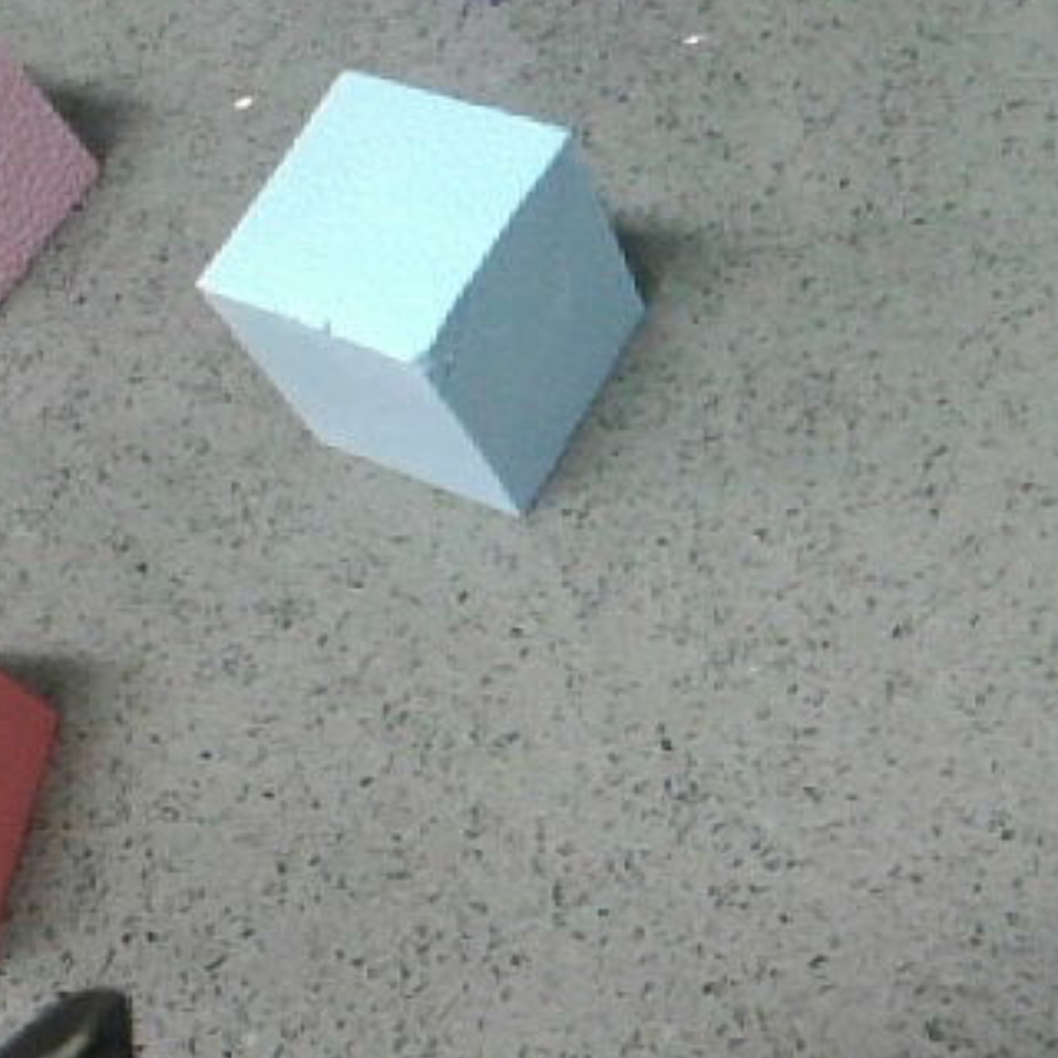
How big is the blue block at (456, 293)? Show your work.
True size ~ 8.2 cm
Edges: (269, 183), (602, 379)
Size in the image = sqrt((602 - 269)**2 + (379 - 183)**2) = 386 px
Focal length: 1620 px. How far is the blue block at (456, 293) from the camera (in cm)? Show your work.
Depth = focal length * true size / size in the image = 1620 * 8.2 / 386 = 34.4 cm
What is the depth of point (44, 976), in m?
0.34
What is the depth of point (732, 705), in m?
0.33
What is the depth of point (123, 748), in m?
0.36
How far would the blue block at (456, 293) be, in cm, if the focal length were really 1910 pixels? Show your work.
Depth = focal length * true size / size in the image = 1910 * 8.2 / 386 = 40.6 cm
